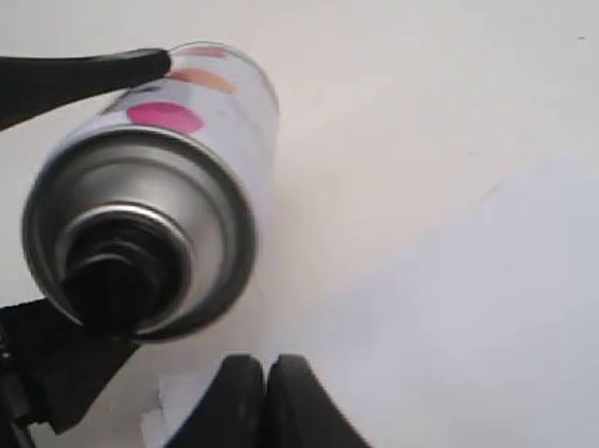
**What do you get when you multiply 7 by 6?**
Multiplying 7 by 6 gives 42.

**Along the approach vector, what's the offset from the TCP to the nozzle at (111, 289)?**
Approximately 4.6 cm.

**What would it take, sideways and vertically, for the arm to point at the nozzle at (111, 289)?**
Left 3.2 cm, up 0.8 cm.

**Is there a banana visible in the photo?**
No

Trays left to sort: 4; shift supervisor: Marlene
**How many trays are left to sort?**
4 trays

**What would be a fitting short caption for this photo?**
Spotted can held by black gripper

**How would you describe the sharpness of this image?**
Soft and slightly blurry

